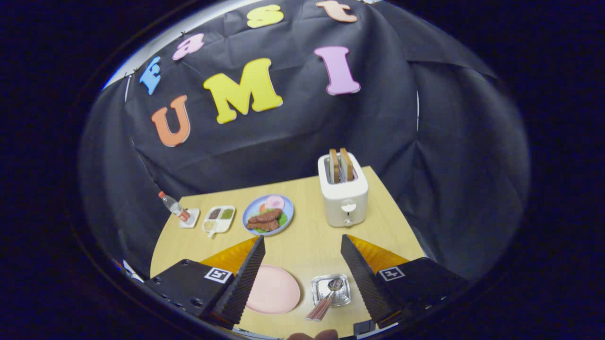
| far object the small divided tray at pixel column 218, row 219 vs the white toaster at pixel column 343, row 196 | The small divided tray |
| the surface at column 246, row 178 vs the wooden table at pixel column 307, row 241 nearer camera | The wooden table at pixel column 307, row 241 |
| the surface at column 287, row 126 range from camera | 27 in |
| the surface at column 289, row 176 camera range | 33 in |
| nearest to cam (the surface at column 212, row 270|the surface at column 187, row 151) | The surface at column 212, row 270 |
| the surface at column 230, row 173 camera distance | 31 in |
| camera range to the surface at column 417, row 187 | 30 in |
